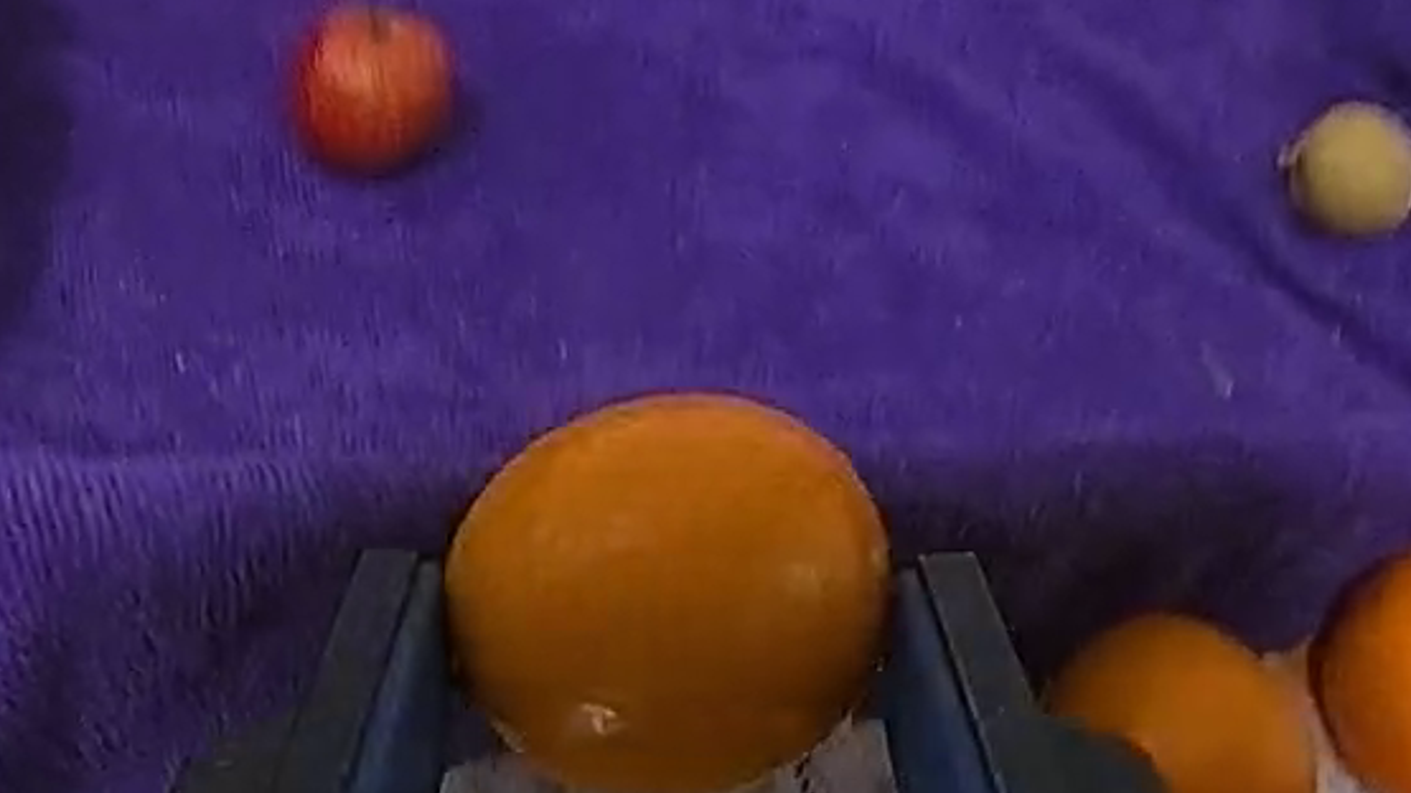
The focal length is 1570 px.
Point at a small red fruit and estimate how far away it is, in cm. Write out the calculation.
Position in the image: (372, 69)
Opposite edges: (372, 6), (372, 174)
Size in the image = 174 - 6 = 168 px
Physical size ≈ 2.3 cm
Distance = focal length * physical size / size in the image = 1570 * 2.3 / 168 = 21.5 cm
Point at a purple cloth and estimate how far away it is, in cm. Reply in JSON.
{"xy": [3, 402], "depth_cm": 15.9}
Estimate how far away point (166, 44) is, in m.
0.23
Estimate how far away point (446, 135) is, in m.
0.23
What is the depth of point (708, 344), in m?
0.21
